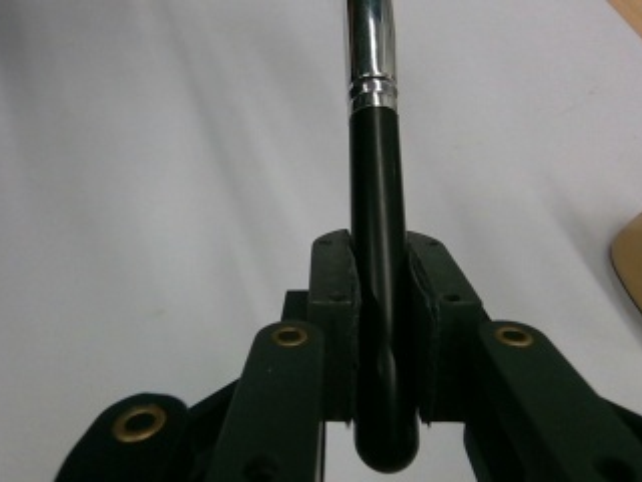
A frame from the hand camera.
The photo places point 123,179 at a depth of twenty-two centimetres.
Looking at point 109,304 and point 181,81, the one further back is point 181,81.
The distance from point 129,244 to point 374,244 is sixteen centimetres.
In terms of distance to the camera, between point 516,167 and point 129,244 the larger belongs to point 516,167.
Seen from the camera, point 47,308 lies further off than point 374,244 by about eleven centimetres.
